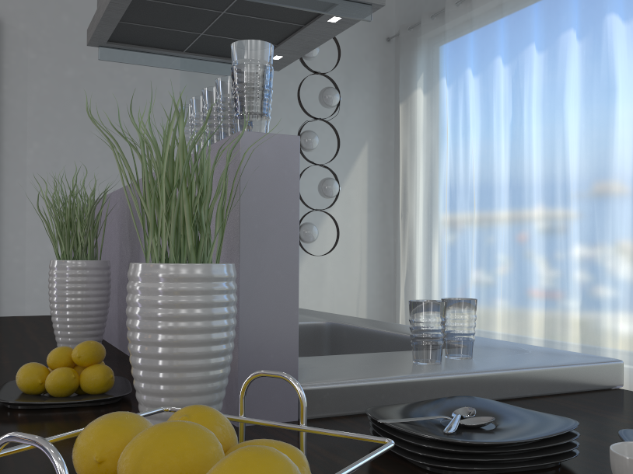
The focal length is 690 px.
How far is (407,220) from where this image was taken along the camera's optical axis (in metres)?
5.87

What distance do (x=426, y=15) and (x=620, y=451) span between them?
5367 mm

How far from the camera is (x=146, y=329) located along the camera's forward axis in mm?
872

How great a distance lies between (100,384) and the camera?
1.16 m

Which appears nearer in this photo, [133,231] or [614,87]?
[133,231]

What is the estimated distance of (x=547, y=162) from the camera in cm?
445

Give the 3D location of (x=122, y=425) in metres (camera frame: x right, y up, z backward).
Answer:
(-0.12, -0.12, -0.42)

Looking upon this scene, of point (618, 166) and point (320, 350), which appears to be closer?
point (320, 350)

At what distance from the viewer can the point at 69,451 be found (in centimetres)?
88

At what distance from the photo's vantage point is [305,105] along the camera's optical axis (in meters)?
5.84

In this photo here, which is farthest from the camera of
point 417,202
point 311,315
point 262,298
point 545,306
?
point 417,202

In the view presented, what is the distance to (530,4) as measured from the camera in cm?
470

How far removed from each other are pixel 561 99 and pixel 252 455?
14.7 feet

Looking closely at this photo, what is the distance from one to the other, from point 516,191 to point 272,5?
268 cm

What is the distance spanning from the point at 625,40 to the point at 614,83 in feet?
0.84

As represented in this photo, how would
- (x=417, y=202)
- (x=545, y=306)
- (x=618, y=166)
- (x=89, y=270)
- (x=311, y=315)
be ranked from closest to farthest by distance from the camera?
(x=89, y=270) < (x=311, y=315) < (x=618, y=166) < (x=545, y=306) < (x=417, y=202)

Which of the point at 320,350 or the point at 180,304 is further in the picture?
the point at 320,350

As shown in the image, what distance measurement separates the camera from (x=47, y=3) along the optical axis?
413 cm

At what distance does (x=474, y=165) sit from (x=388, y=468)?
14.6 ft

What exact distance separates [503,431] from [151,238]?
20.3 inches

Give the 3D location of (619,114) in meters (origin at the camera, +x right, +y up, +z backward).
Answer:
(1.74, 0.70, -4.03)

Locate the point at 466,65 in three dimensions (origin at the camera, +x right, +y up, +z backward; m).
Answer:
(1.14, 1.29, -5.27)

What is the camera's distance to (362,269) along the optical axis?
6.05 metres
